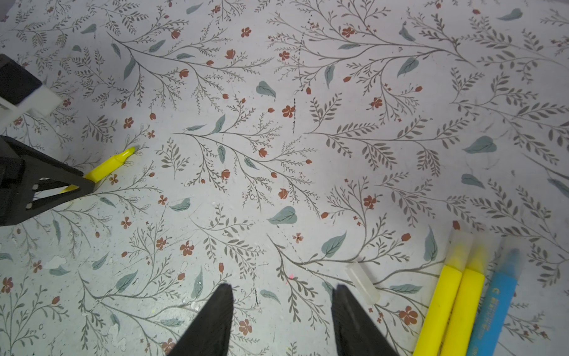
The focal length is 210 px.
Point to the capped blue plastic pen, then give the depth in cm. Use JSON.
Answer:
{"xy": [494, 313], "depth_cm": 18.8}

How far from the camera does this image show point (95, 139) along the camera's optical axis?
12.22 inches

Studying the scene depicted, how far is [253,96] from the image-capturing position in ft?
0.949

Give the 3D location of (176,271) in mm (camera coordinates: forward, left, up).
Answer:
(249, 128, -103)

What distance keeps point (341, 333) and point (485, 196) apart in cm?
23.5

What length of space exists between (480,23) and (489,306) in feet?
1.003

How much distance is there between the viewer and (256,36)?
12.29 inches

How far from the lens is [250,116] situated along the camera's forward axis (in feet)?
0.925

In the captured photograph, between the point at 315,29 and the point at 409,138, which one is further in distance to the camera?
the point at 315,29

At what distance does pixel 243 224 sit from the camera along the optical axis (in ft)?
0.820

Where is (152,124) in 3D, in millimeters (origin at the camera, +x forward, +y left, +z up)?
(302, 190, 72)

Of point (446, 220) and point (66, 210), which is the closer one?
point (446, 220)

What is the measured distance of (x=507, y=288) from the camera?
190mm

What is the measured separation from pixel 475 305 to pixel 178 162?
35.1 cm

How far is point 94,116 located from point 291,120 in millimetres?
306

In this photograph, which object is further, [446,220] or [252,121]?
[252,121]

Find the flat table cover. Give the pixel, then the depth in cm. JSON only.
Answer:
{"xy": [309, 176], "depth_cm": 25.3}

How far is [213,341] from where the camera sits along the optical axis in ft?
0.235

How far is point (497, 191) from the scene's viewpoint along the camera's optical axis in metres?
0.221
